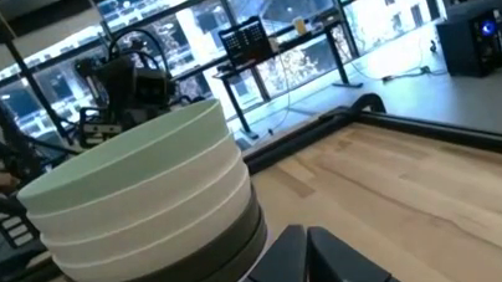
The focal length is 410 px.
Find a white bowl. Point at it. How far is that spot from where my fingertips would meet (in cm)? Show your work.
Where the fingertips would meet: at (316, 243), depth ≈ 10.9 cm
White bowl: at (111, 213), depth ≈ 22.4 cm
Ahead = object depth − fingertip depth = 22.4 − 10.9 = 11.5 cm
Right of the fingertips ≈ -10.2 cm
Down from the fingertips ≈ 0.3 cm
Total distance = √(ahead² + right² + down²) = √(11.5² + (-10.2)² + 0.3²) = 15.4 cm
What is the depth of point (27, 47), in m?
4.423
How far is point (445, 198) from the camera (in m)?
0.448
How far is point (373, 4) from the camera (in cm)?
469.1
